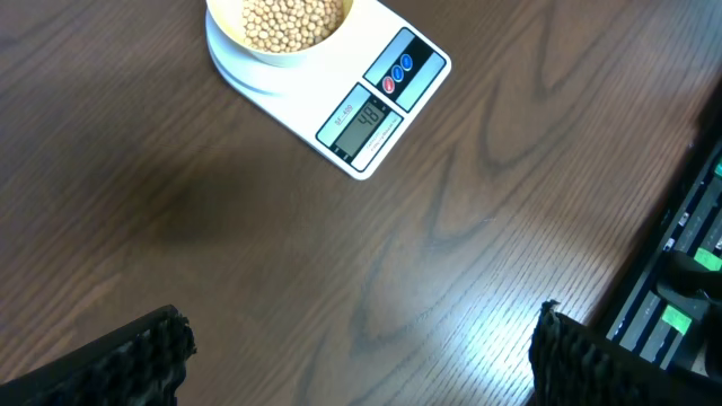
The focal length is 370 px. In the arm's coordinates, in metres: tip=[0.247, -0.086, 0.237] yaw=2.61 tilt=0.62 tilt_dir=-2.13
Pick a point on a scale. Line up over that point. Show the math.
Scale: at (346, 99)
Going straight down, the gripper lands at: (357, 284)
Gap right in the picture ≈ -0.012 m
Gap up in the picture ≈ 0.170 m
Picture right, in the arm's axes = (cos(yaw), sin(yaw)) = (cos(2.61), sin(2.61)) = (-0.862, 0.507)
Picture up, in the arm's axes = (-sin(yaw), cos(yaw)) = (-0.507, -0.862)
Move = gap right · picture right + gap up · picture up = -0.012 · (-0.862, 0.507) + 0.170 · (-0.507, -0.862) = (-0.076, -0.153) m
Goal = tip + move = (0.247, -0.086) + (-0.076, -0.153) = (0.171, -0.239) m
Length of the move = √((-0.076)² + (-0.153)²) = 0.171 m
Lined up before the move (within 0.02 m)? 0.171 ≥ 0.02, so no
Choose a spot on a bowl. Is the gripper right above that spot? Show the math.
Bowl: at (274, 58)
Going straight down, the gripper lands at: (357, 284)
Gap right in the picture ≈ -0.067 m
Gap up in the picture ≈ 0.177 m
Picture right, in the arm's axes = (cos(yaw), sin(yaw)) = (cos(2.61), sin(2.61)) = (-0.862, 0.507)
Picture up, in the arm's axes = (-sin(yaw), cos(yaw)) = (-0.507, -0.862)
Move = gap right · picture right + gap up · picture up = -0.067 · (-0.862, 0.507) + 0.177 · (-0.507, -0.862) = (-0.032, -0.187) m
Goal = tip + move = (0.247, -0.086) + (-0.032, -0.187) = (0.215, -0.273) m
Length of the move = √((-0.032)² + (-0.187)²) = 0.190 m
Lined up (within 0.02 m)? 0.190 ≥ 0.02, so no
